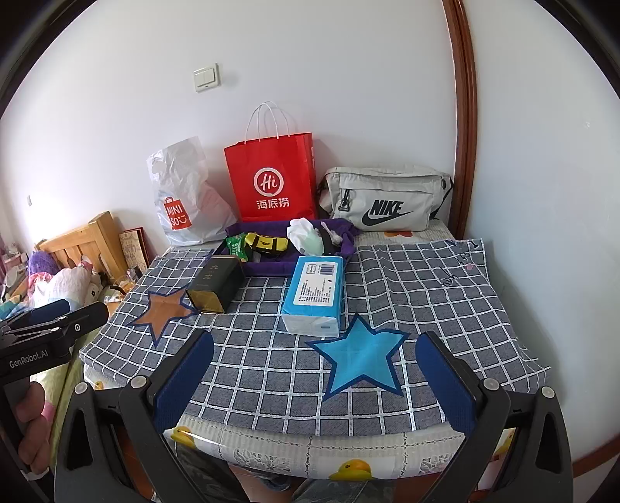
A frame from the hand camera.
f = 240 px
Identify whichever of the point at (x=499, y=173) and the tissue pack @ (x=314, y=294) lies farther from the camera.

point at (x=499, y=173)

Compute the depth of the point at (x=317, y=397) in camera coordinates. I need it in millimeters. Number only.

298

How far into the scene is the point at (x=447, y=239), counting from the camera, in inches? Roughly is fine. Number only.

23

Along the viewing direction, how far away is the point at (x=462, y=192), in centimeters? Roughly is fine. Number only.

67

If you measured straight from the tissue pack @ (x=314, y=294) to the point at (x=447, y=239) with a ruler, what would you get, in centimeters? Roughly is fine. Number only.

42

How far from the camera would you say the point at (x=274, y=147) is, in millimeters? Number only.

564

